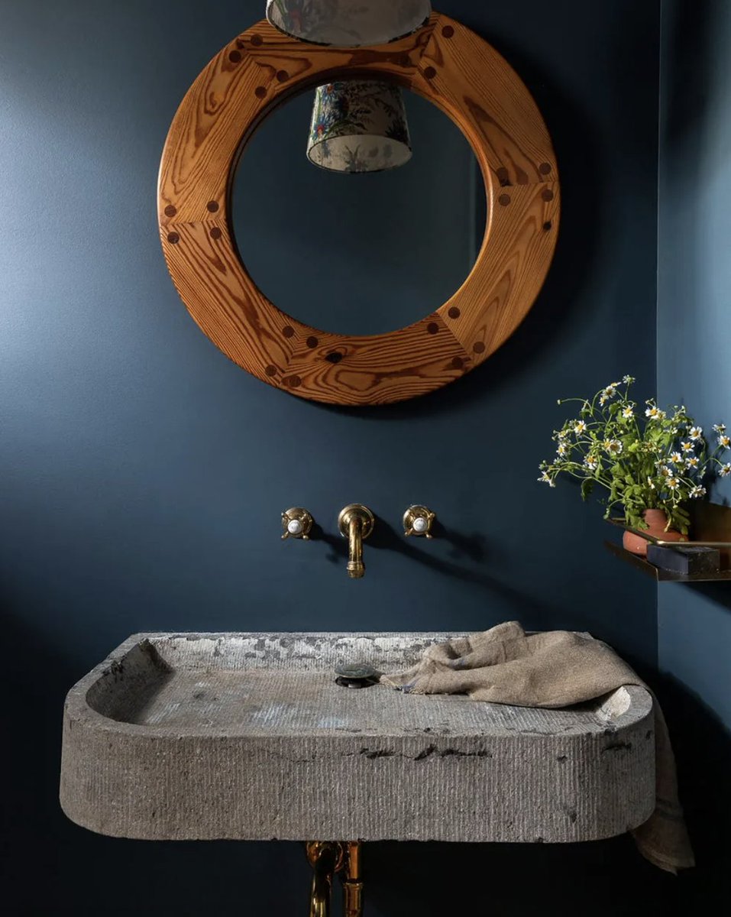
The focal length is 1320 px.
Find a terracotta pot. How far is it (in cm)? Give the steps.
Location: (653, 530)
Endpoints: (623, 546), (667, 523)
Size in the image = √((667 − 623)² + (546 − 523)²) = 50 px
Actual size ≈ 7.4 cm
Depth = focal length × actual size ÷ size in the image = 1320 × 7.4 ÷ 50 = 195.4 cm
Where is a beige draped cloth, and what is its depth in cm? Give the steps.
Location: (553, 687)
Endpoints: (463, 637), (693, 860)
Size in the image = √((693 − 463)² + (860 − 637)²) = 320 px
Actual size ≈ 46.7 cm
Depth = focal length × actual size ÷ size in the image = 1320 × 46.7 ÷ 320 = 192.6 cm
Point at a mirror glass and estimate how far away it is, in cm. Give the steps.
Location: (358, 224)
Endpoints: (234, 221), (483, 225)
Size in the image = √((483 − 234)² + (225 − 221)²) = 249 px
Actual size ≈ 39.9 cm
Depth = focal length × actual size ÷ size in the image = 1320 × 39.9 ÷ 249 = 211.5 cm
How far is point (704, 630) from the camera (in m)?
2.012
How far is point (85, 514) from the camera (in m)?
2.165
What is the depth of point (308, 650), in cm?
211.9
